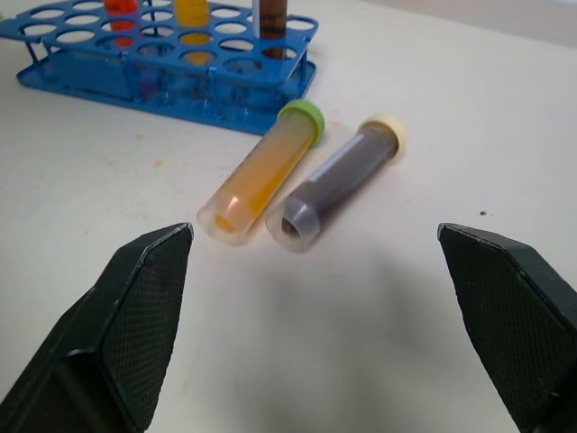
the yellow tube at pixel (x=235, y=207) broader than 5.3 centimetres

no

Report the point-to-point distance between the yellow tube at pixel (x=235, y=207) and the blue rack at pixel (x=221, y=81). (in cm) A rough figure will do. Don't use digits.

twelve centimetres

